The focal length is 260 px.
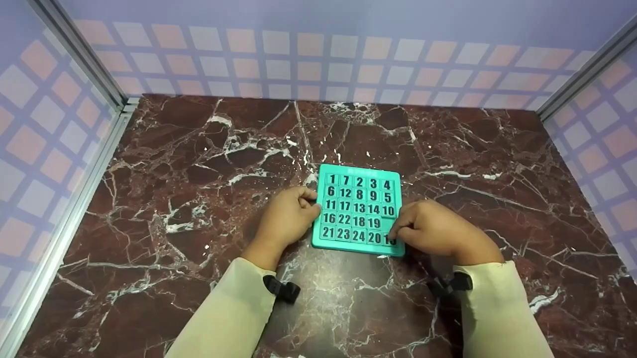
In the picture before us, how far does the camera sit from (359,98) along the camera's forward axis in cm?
73.4

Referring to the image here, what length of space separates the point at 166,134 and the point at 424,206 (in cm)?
59.6

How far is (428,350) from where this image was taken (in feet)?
1.443

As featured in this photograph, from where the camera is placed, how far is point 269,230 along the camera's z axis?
440 millimetres

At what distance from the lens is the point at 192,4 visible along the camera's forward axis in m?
0.519

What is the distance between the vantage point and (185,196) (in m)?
0.551

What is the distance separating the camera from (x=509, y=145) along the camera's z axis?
27.19 inches

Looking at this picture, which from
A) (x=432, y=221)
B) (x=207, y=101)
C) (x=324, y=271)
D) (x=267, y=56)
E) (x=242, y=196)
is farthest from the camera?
(x=207, y=101)

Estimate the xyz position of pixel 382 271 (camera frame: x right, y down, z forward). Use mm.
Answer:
(118, 168, 502)

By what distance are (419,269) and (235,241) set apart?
14.34 inches

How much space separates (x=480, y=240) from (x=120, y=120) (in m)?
0.844

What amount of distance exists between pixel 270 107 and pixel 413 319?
58.7 cm

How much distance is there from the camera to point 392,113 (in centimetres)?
72.1

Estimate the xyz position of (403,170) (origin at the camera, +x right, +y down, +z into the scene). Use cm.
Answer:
(19.8, -3.4, 62.6)

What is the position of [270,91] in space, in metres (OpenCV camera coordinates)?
(-0.137, -0.252, 0.709)

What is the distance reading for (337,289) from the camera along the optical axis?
47.8cm

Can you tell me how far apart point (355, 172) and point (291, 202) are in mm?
189

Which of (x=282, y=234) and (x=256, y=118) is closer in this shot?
(x=282, y=234)

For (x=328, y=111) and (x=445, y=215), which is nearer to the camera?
(x=445, y=215)

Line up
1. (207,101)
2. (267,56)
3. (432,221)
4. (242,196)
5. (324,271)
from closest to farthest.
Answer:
(432,221) → (324,271) → (242,196) → (267,56) → (207,101)

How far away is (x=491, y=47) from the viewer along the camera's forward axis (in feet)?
2.024

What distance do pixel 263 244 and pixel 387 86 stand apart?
534 mm
